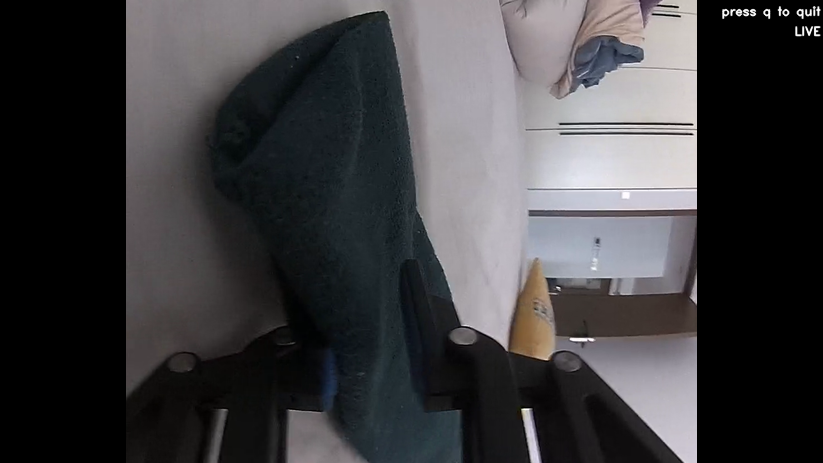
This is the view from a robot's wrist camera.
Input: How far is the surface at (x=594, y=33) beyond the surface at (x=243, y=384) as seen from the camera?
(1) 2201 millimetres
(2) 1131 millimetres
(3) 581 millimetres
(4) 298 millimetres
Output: (3)
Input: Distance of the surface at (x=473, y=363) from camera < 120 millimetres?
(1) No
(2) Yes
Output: (2)
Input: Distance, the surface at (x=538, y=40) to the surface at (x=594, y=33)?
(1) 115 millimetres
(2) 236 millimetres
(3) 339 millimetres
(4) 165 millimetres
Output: (4)
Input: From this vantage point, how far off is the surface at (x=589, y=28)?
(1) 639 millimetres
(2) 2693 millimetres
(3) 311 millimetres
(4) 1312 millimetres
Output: (1)
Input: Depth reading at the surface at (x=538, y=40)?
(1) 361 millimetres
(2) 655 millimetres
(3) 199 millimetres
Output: (2)
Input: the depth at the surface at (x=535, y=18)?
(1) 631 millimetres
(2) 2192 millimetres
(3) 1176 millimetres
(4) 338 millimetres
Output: (1)
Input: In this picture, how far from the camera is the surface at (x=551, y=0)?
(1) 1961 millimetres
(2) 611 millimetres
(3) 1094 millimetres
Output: (2)
